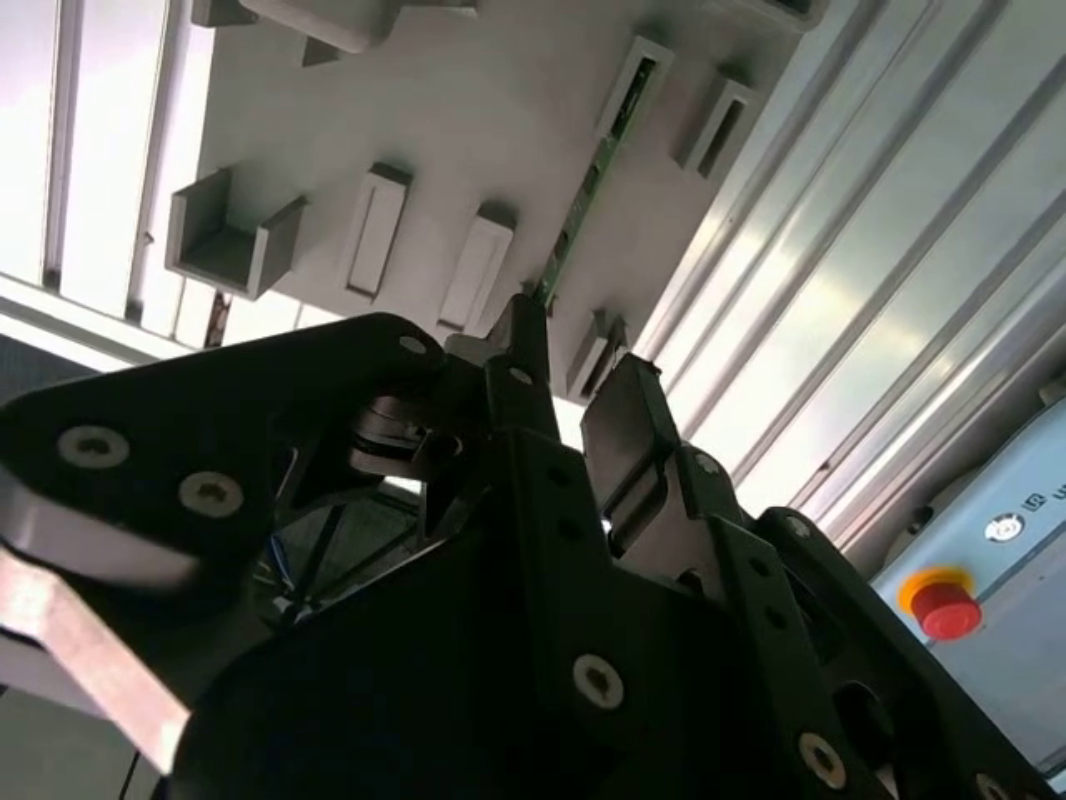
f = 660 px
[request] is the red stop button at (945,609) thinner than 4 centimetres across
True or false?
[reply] True
